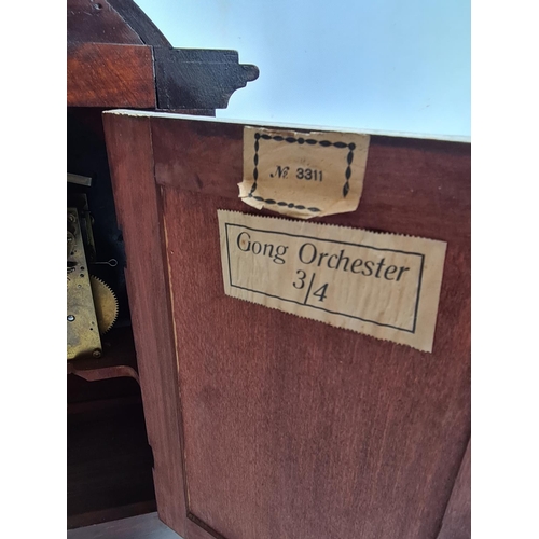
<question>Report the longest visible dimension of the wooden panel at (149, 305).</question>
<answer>approximately 17.6cm</answer>
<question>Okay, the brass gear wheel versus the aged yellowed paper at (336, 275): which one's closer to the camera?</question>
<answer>the aged yellowed paper</answer>
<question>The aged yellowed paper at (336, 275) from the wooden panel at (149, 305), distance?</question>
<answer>approximately 9.5cm</answer>
